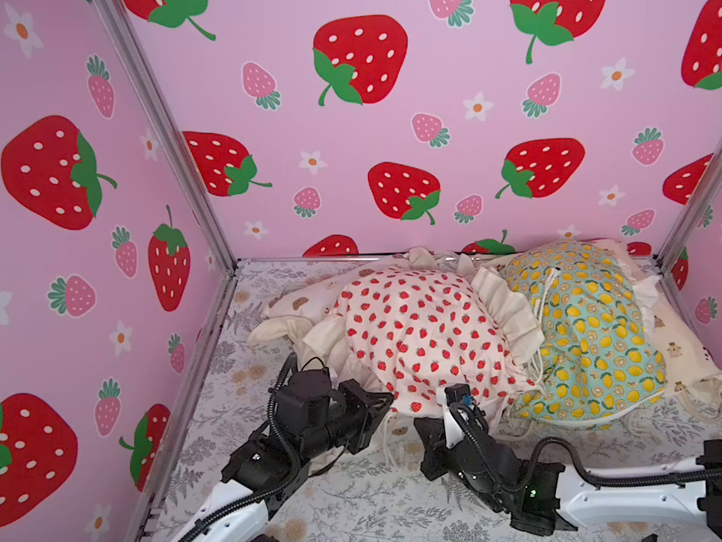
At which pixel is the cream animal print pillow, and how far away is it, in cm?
(693, 374), 93.3 cm
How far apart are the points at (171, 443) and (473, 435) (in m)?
0.706
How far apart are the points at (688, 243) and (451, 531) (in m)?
0.928
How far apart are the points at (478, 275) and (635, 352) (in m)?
0.365
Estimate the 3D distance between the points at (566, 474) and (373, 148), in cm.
77.9
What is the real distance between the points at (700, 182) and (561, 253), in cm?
43.5
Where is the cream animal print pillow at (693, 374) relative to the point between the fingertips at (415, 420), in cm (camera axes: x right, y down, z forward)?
56.2, -5.4, 15.3
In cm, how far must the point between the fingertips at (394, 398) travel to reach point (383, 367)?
5.8
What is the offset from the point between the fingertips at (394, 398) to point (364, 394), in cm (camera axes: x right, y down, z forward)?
-4.5, -1.3, -3.7
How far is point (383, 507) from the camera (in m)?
0.844
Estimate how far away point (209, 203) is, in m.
1.114
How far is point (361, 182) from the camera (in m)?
1.106
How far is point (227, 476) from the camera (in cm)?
54.0
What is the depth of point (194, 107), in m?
0.952
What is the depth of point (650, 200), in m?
1.141
